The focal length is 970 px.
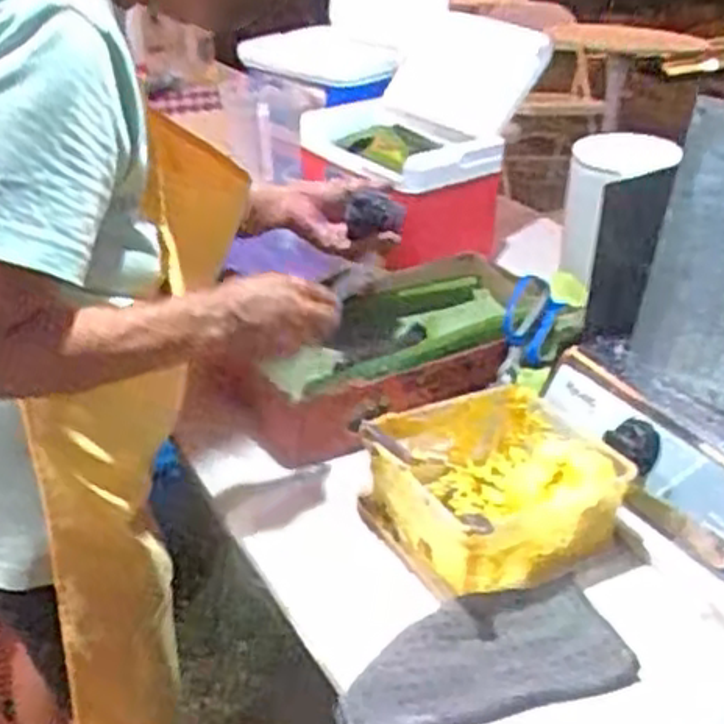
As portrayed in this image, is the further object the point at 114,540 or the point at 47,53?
the point at 114,540

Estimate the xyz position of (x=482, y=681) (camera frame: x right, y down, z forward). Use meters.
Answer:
(0.091, 0.240, 0.721)

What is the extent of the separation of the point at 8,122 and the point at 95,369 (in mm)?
202

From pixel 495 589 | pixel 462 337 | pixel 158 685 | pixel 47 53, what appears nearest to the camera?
pixel 47 53

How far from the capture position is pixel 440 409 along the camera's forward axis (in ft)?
3.090

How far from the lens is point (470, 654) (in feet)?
2.441

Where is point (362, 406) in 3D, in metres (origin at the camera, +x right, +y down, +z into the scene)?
(0.001, 0.045, 0.971)

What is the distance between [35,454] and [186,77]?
4.516 ft

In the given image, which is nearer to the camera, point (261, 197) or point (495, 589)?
point (495, 589)

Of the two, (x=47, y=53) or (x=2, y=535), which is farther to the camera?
(x=2, y=535)

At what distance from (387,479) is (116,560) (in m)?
0.260

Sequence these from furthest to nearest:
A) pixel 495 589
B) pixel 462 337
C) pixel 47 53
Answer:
1. pixel 462 337
2. pixel 495 589
3. pixel 47 53

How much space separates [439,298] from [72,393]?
1.876 feet

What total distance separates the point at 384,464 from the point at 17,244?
1.184ft

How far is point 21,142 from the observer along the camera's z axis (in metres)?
0.661

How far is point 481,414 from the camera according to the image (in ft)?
3.150

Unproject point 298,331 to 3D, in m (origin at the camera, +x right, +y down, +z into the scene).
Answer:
(-0.055, -0.026, 0.846)

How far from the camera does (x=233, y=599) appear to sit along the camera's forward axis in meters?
1.026

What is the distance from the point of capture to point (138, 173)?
787mm

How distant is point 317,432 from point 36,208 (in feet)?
1.347

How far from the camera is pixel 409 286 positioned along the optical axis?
1234 millimetres

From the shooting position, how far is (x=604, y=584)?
0.859m

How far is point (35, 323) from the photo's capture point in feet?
2.372
